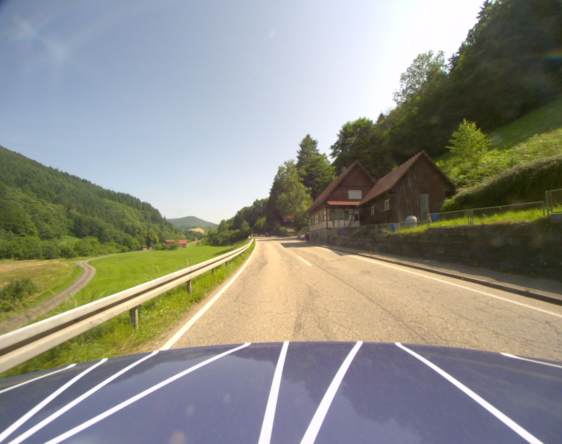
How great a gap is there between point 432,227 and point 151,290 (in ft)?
39.6

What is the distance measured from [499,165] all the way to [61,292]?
63.2 meters

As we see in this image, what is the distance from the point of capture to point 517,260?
607cm

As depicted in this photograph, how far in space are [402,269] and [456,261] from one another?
1.83 metres

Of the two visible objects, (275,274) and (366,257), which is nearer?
(275,274)

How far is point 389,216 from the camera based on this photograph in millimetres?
15237

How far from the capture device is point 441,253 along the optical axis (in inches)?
341

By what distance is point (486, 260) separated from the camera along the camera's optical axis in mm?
6885

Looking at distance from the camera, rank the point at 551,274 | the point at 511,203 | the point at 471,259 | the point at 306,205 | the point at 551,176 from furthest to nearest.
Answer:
the point at 306,205
the point at 511,203
the point at 551,176
the point at 471,259
the point at 551,274

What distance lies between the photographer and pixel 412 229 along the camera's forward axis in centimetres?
1068

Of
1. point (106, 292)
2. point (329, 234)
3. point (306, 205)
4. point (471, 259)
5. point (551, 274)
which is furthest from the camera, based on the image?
point (306, 205)

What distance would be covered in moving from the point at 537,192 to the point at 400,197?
5.91 meters

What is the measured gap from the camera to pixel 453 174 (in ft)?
58.8

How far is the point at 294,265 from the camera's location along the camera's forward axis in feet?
36.3

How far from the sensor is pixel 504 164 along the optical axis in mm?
12553

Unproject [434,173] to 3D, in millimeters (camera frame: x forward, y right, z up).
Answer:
(14035, 10052, 3160)

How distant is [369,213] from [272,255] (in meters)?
9.51

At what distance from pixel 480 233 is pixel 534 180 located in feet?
14.6

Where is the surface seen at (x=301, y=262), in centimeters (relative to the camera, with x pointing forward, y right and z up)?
(1185, 116, -223)

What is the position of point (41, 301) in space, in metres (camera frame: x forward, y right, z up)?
(34.11, -36.98, -12.38)

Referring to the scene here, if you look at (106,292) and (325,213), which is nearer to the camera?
(325,213)

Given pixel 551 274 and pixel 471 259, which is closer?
pixel 551 274

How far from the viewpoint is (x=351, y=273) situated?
8351 millimetres
